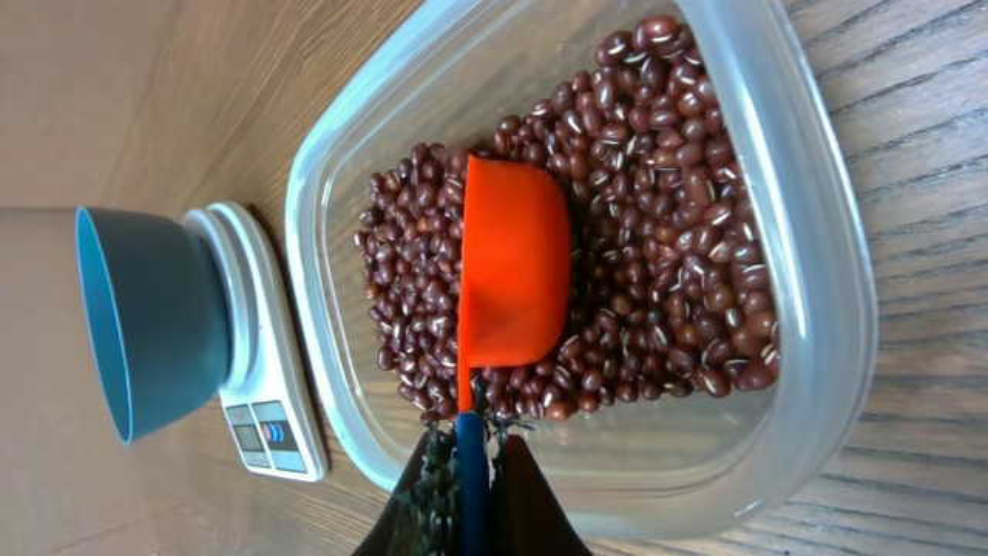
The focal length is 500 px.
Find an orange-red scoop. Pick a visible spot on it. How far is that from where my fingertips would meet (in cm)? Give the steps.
Where the fingertips would meet: pixel (489, 460), depth ≈ 9.5 cm
Orange-red scoop: pixel (514, 255), depth ≈ 12.2 cm
Ahead = object depth - fingertip depth = 12.2 - 9.5 = 2.7 cm
Right of the fingertips ≈ 0.6 cm
Down from the fingertips ≈ -4.0 cm
Distance = √(ahead² + right² + down²) = √(2.7² + 0.6² + (-4.0)²) = 4.9 cm
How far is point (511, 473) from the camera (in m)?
0.074
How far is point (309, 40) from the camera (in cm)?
29.9
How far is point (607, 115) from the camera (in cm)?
13.0
